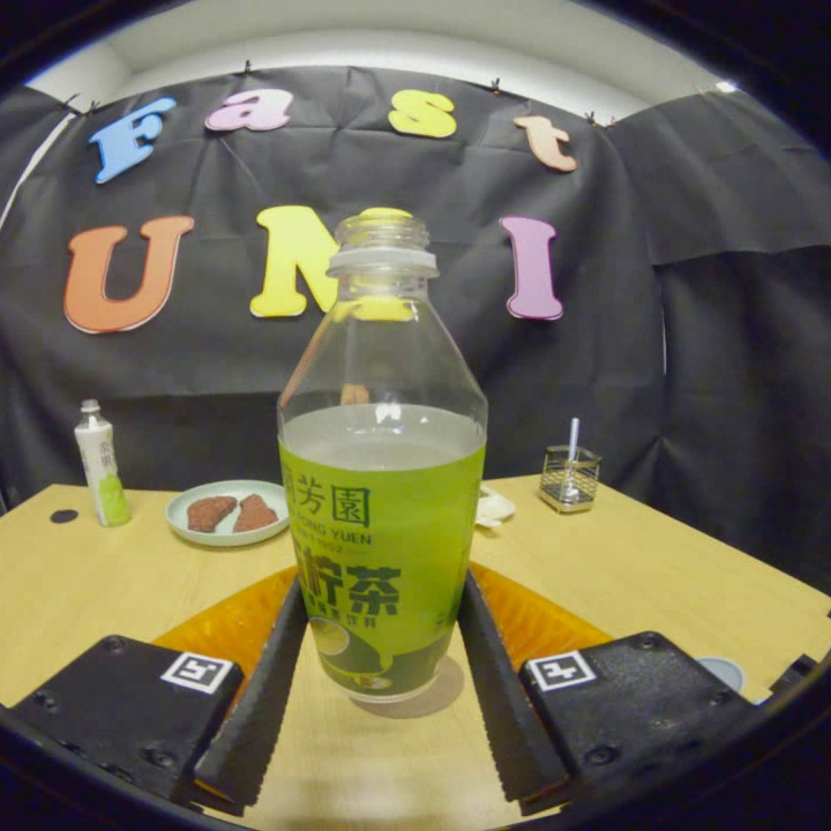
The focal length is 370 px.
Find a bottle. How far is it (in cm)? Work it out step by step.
Pixel: (382, 405)
Endpoints: (281, 455), (483, 455)
Size in pixels = 483 - 281 = 202 px
Real size ≈ 5.6 cm
Distance = focal length · real size / size in pixels = 370 · 5.6 / 202 = 10.3 cm
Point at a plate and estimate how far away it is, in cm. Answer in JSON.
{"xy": [239, 488], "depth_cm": 58.2}
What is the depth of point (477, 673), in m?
0.087
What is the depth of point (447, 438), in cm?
9.7
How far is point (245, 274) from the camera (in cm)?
62.2
